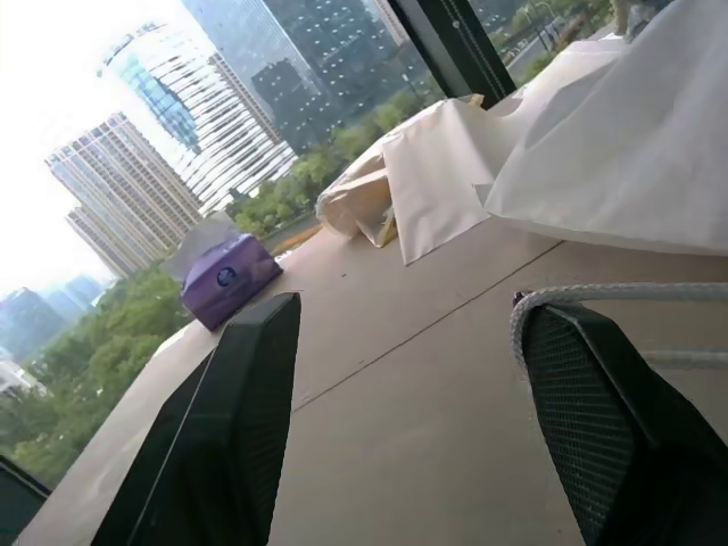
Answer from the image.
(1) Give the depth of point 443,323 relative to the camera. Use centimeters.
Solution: Its depth is about 25.6 cm.
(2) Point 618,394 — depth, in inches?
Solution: Close to 2.5 in.
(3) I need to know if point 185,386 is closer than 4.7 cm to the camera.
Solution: no
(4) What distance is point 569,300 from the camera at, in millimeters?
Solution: Looks like 89 mm.
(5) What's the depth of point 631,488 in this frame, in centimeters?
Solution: Roughly 6.1 cm from the viewpoint.
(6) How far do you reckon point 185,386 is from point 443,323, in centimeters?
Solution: Straight line: 20.4 cm.
